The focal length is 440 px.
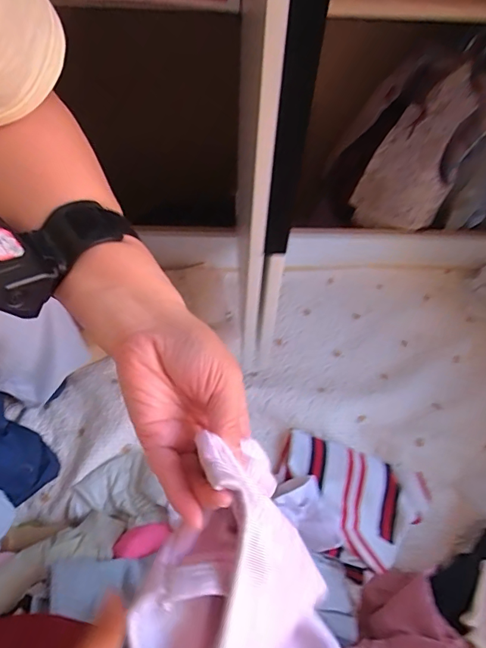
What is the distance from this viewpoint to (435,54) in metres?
0.883

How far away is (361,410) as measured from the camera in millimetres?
923

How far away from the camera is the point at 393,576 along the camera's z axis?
0.755 meters

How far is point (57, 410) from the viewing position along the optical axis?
36.55 inches

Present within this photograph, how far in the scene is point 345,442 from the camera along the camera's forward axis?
34.36 inches

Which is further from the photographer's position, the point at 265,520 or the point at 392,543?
the point at 392,543

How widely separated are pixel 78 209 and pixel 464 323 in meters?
0.997

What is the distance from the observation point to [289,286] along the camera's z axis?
1.081m

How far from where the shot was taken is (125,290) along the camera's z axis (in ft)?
0.899

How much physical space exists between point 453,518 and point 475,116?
0.776 meters

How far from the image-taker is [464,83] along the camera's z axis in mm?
853

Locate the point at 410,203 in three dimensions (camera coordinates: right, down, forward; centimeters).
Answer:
(39.0, -28.1, 101.7)

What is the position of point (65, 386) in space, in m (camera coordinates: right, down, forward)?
(-0.384, 0.134, 0.960)

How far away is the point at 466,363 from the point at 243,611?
91.1cm

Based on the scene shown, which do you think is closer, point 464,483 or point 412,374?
point 464,483

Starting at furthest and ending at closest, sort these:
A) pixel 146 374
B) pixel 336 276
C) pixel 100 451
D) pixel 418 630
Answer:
pixel 336 276, pixel 100 451, pixel 418 630, pixel 146 374

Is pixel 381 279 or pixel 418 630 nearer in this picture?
pixel 418 630

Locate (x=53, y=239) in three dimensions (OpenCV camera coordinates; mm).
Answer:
(-119, -53, 277)

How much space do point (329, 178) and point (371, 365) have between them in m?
0.602

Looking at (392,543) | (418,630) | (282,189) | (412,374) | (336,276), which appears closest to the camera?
(418,630)

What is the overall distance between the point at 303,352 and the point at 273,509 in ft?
2.464

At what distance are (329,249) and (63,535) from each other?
0.794m

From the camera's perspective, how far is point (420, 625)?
648mm
